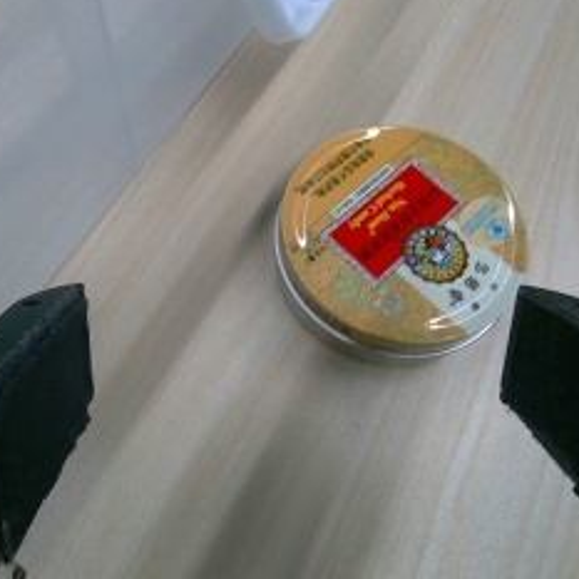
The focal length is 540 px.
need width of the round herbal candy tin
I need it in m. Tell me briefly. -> Approximately 0.070 meters.
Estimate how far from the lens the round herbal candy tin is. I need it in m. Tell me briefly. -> It's roughly 0.149 meters from the lens.
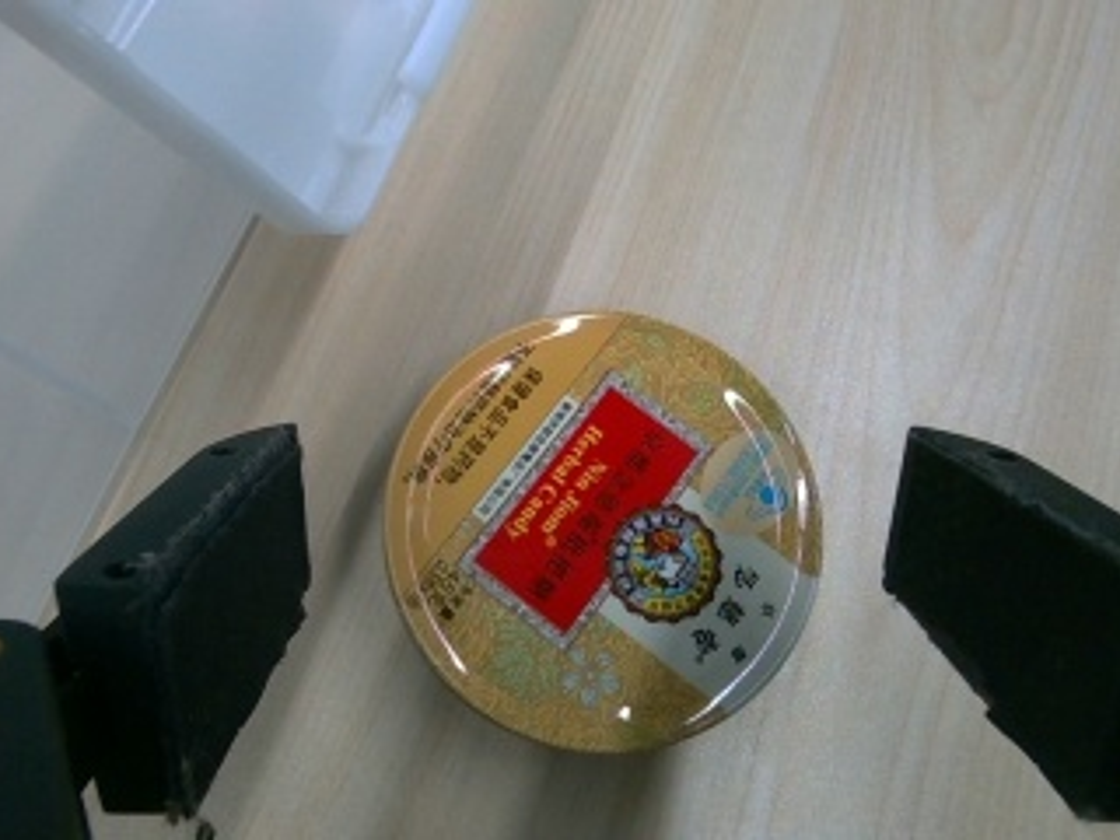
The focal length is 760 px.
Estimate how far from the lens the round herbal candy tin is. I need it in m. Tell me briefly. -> It's roughly 0.121 meters from the lens.
